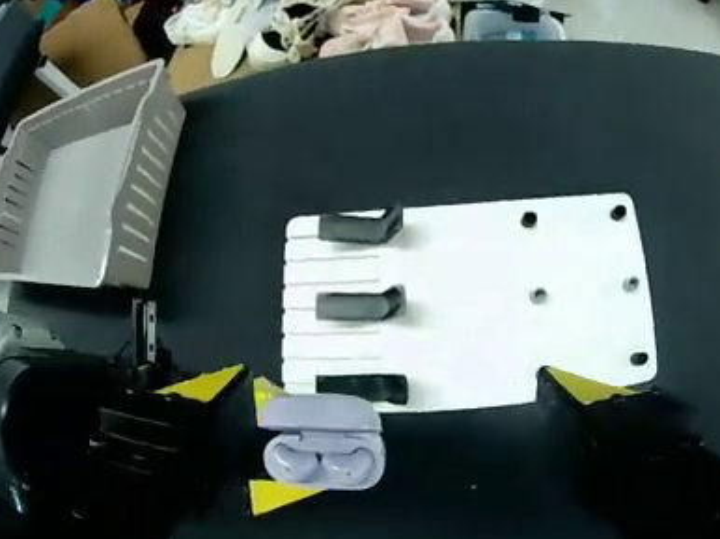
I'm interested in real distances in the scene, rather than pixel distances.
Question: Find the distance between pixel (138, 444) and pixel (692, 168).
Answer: 43.5 cm.

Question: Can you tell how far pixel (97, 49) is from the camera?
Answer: 104.4 cm.

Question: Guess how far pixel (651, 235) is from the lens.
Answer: 26.9 cm.

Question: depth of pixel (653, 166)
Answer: 28.0 cm.

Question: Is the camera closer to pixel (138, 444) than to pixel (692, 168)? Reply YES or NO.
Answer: YES.

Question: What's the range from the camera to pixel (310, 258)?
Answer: 32.4 cm.

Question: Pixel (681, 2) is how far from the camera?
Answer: 106.8 cm.

